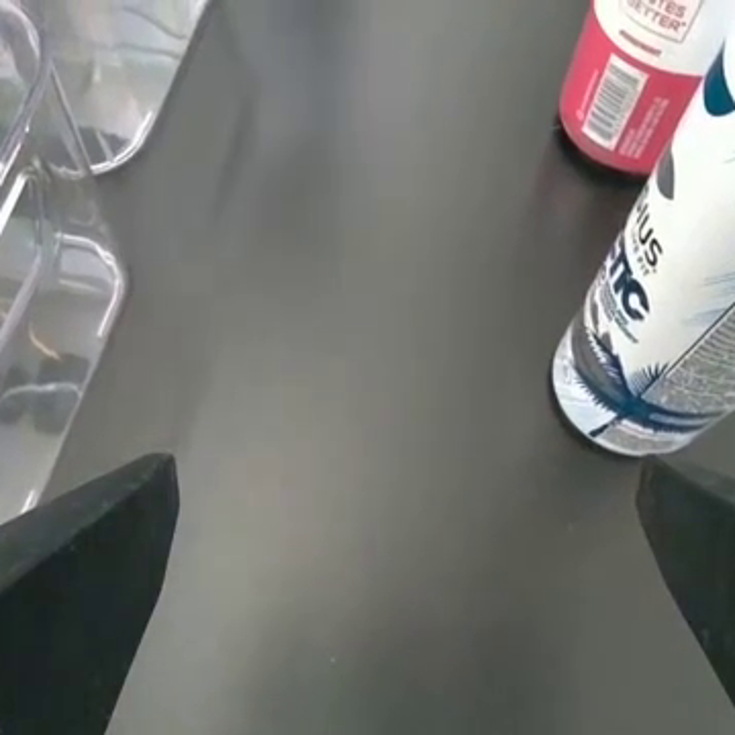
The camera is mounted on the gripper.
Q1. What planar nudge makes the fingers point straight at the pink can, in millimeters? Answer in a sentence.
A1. In the plane perpendicular to the gripper's axis, the tool must move to align with the pink can by 89 mm to the right and 85 mm up.

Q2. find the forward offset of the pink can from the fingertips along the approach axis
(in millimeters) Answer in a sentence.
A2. Ignoring sideways offset, the pink can is ahead of the fingertips along the tool axis by 145 mm.

